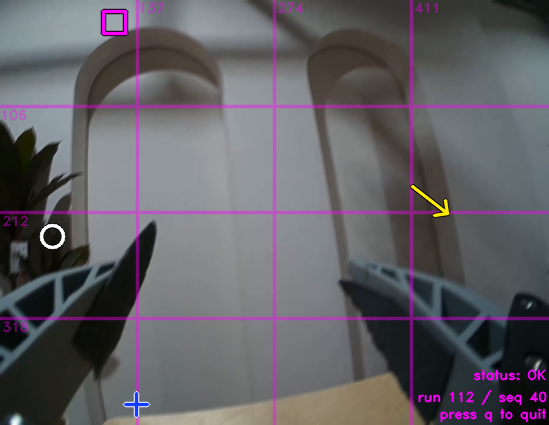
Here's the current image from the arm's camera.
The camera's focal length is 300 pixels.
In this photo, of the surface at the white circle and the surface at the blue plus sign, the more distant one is the surface at the blue plus sign.
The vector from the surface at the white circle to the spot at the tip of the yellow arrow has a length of 2.15 m.
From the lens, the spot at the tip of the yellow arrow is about 1.80 m away.
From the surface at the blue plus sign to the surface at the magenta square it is 2.09 m.
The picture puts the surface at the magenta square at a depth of 1.40 m.
